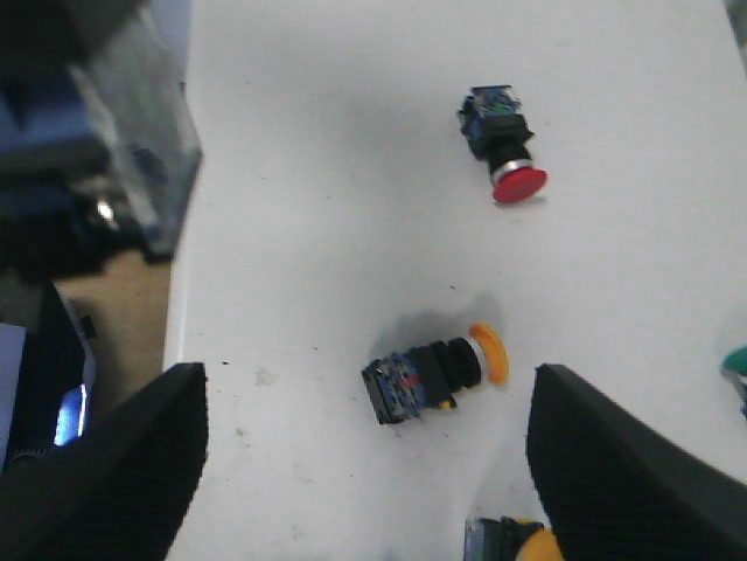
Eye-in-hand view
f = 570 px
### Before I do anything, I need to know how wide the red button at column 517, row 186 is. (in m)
Around 0.036m

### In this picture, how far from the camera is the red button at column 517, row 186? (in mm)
Around 380mm

